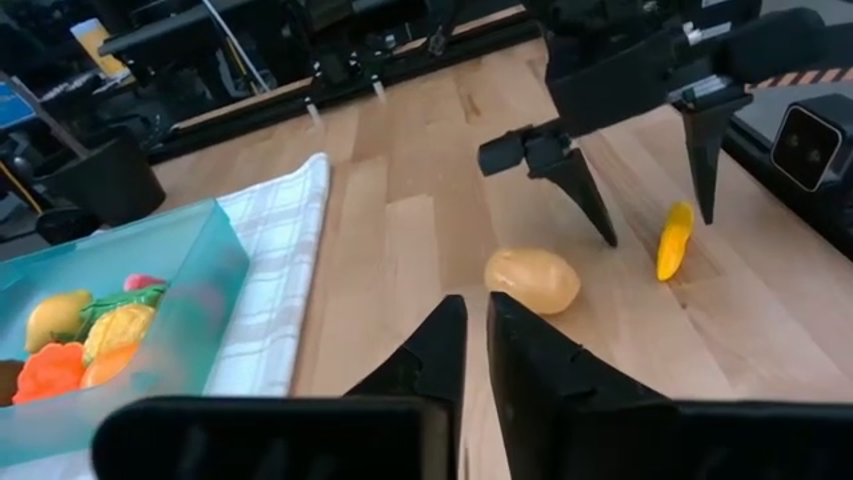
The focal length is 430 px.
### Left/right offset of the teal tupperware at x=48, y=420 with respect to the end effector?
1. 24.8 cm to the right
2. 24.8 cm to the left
2. 24.8 cm to the left

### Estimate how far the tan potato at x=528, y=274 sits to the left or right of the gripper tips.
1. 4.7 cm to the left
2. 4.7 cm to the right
2. 4.7 cm to the right

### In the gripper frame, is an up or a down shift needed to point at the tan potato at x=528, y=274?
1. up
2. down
2. down

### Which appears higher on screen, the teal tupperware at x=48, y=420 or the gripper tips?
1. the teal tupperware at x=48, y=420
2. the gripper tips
2. the gripper tips

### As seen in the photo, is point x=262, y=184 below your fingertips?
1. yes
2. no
2. no

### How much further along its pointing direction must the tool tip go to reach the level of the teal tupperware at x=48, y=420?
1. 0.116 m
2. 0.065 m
1. 0.116 m

